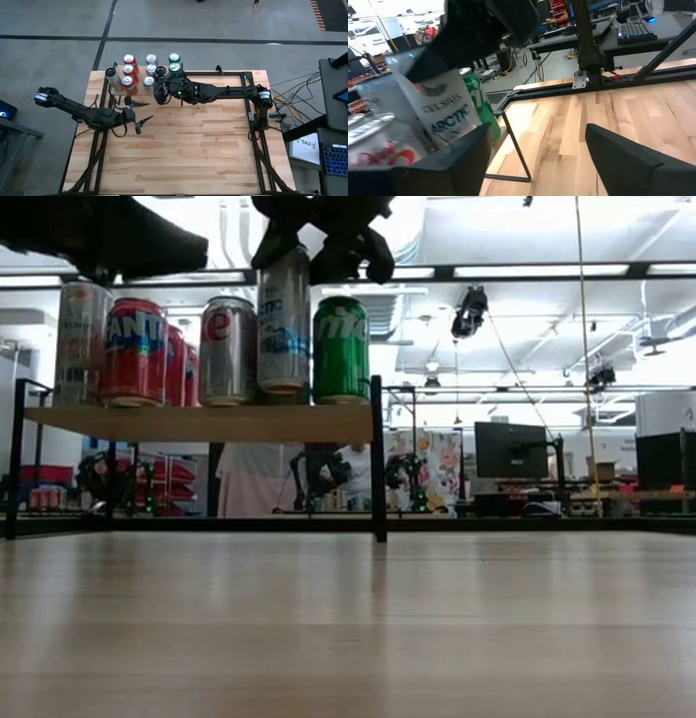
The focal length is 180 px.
Please report the distance between the lens and the held can located at (x=448, y=111). Answer in inches. A rough figure will do.
Roughly 7 inches
The point at (x=370, y=118) closer than 10 inches to the lens? (Y/N)
Y
Which would the camera see as farther away: the point at (x=477, y=130) or the point at (x=349, y=86)?
The point at (x=349, y=86)
Who is nearer to the camera, the point at (x=651, y=41) or the point at (x=529, y=43)?
The point at (x=651, y=41)
Find the depth of the point at (x=576, y=120). Answer in inches. A rough figure will do.
Roughly 21 inches
How far apart are the point at (x=349, y=86) and the held can located at (x=448, y=111) in real space, point to point? Answer in inches. A rough figure will do.
Roughly 132 inches
Let me know the depth of the point at (x=475, y=54). Answer in inches. A rough figure will do.
Roughly 6 inches
